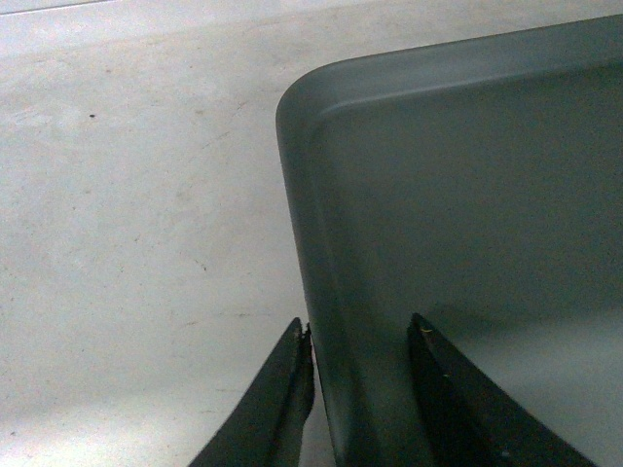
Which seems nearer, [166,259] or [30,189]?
[166,259]

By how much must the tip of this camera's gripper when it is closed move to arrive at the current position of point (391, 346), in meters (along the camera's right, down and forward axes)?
(0.010, 0.005, 0.001)

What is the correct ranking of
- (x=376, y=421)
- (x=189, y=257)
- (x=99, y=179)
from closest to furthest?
1. (x=376, y=421)
2. (x=189, y=257)
3. (x=99, y=179)

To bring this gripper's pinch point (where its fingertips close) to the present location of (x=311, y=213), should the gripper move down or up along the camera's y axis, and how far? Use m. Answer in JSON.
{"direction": "up", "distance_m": 0.032}

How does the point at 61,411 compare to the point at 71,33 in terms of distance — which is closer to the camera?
the point at 61,411

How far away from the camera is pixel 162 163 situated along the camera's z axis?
0.16m

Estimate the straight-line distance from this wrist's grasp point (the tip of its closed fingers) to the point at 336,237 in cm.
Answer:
3.4

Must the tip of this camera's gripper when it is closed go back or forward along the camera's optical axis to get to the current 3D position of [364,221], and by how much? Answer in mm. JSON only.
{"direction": "forward", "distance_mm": 27}

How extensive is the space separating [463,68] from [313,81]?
0.06 m

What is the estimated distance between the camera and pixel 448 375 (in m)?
0.07

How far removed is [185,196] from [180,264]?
0.104 feet

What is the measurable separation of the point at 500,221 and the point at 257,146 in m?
0.10

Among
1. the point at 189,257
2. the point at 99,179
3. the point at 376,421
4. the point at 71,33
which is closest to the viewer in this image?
the point at 376,421

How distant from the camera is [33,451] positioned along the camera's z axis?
0.10m

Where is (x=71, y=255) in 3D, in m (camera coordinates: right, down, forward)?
(-0.087, 0.005, 0.138)

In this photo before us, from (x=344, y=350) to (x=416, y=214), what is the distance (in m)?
0.05

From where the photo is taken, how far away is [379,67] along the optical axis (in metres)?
0.16

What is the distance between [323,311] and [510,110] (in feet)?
0.38

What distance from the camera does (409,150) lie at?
144 mm

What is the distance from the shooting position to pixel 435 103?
158mm

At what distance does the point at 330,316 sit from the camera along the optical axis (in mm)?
104

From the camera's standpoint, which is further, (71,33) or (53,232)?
(71,33)

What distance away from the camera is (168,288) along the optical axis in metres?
0.13

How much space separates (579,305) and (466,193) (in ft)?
0.15

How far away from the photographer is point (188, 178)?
0.515ft

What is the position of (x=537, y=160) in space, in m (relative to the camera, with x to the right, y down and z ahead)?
(0.077, -0.029, 0.137)

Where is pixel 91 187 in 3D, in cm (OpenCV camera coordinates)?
(-9.2, -2.2, 15.8)
